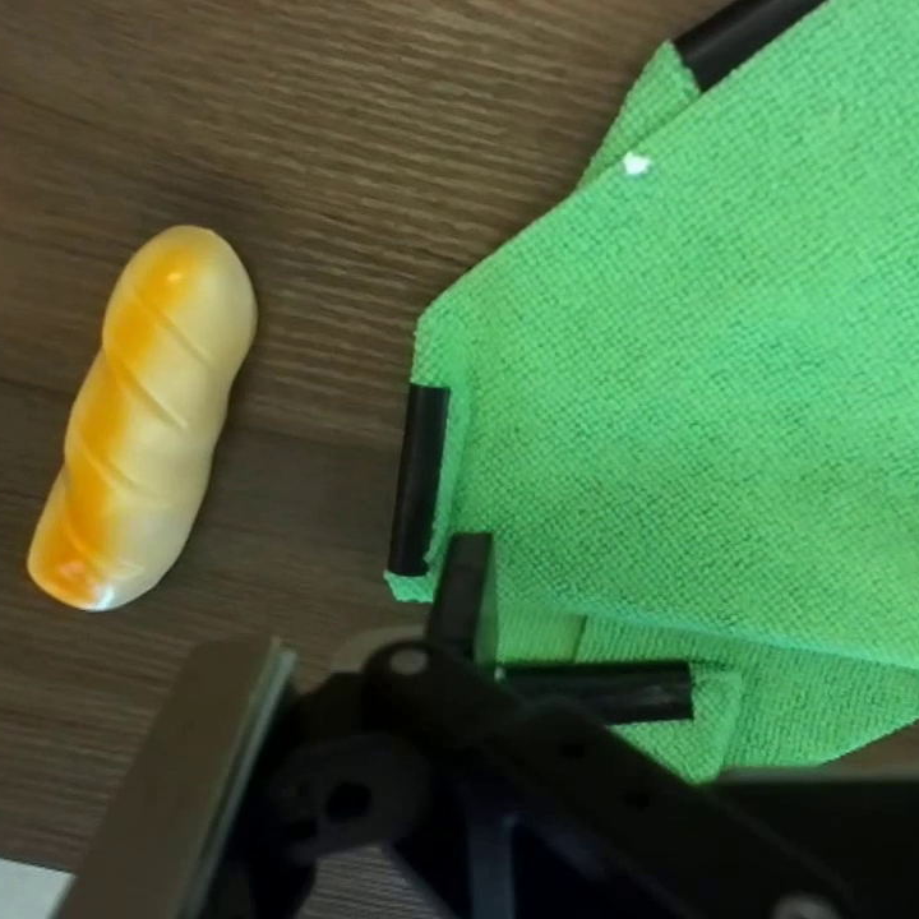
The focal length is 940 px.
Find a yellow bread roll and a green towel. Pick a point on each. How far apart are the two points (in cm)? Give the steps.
Yellow bread roll: at (144, 423), depth ≈ 21.7 cm
Green towel: at (774, 358), depth ≈ 22.3 cm
Gap in the image plane ≈ 14.7 cm
Depth gap = 22.3 - 21.7 = 0.6 cm
Total distance = sqrt(gap in the image plane^2 + depth gap^2) = sqrt(14.7^2 + 0.6^2) = 14.7 cm
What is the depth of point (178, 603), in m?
0.260
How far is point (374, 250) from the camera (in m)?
0.230
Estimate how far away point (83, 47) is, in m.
0.217
